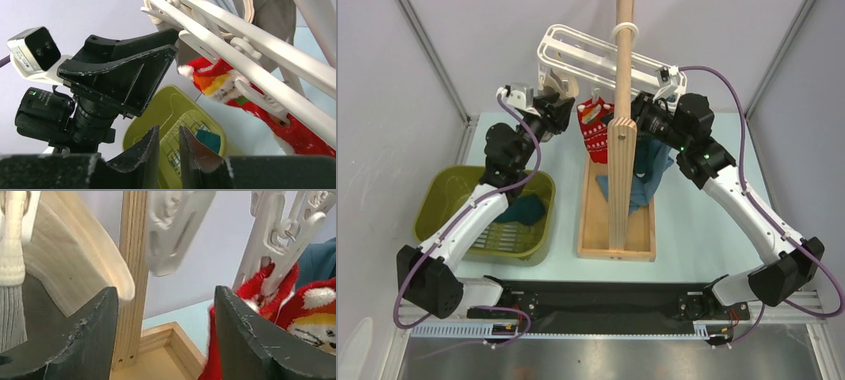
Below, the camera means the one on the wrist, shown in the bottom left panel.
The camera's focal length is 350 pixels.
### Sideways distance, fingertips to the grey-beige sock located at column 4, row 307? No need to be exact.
Probably 2in left.

